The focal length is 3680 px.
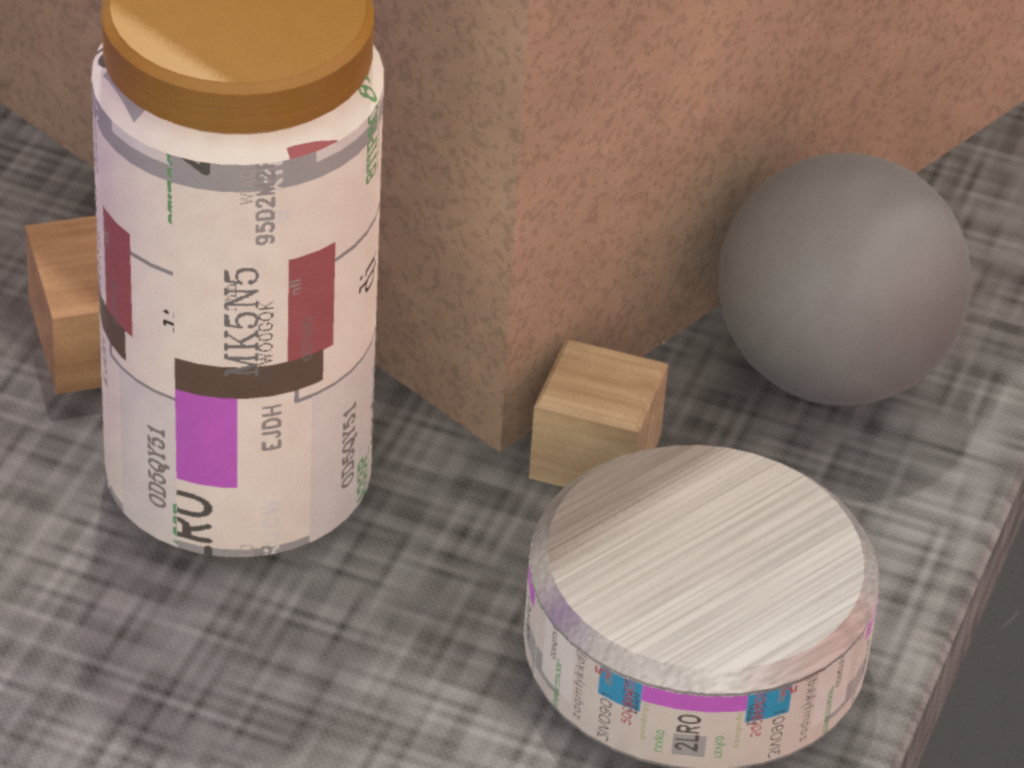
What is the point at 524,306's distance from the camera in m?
0.936

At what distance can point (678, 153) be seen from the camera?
3.131ft

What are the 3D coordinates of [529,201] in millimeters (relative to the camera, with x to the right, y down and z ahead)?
(4, -45, 912)

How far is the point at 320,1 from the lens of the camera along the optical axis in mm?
852

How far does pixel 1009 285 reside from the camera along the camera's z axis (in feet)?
3.363

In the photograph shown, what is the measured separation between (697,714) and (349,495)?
0.385 ft

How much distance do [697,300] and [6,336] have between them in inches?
7.37

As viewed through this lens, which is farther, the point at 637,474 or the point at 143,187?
the point at 637,474

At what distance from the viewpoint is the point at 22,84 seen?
1050 mm

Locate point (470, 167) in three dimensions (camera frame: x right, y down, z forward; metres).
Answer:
(-0.010, -0.054, 0.915)

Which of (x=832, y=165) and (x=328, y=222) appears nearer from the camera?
(x=328, y=222)

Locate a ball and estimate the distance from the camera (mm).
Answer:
(844, 279), 938 mm

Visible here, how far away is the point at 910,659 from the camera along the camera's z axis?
3.004 feet

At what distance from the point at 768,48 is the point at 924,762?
89.6 centimetres

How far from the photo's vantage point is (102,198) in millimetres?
871

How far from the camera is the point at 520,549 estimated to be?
938 millimetres

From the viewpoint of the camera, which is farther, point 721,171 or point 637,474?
point 721,171

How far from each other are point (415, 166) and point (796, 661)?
0.540ft

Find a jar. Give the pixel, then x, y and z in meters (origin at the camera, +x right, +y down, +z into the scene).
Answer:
(237, 265), at (-0.064, -0.028, 0.858)
